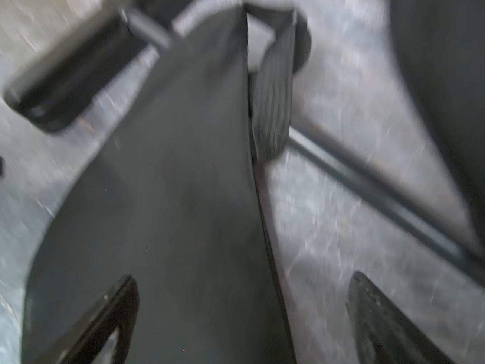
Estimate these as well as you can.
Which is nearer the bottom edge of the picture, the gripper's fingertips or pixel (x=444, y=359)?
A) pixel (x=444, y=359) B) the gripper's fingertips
A)
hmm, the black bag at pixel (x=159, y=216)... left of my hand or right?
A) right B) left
B)
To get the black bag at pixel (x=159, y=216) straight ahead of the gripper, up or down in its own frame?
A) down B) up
A)
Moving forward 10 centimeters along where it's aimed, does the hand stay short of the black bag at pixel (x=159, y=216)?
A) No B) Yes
A)
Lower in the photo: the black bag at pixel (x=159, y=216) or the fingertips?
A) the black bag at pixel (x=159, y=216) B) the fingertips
B)
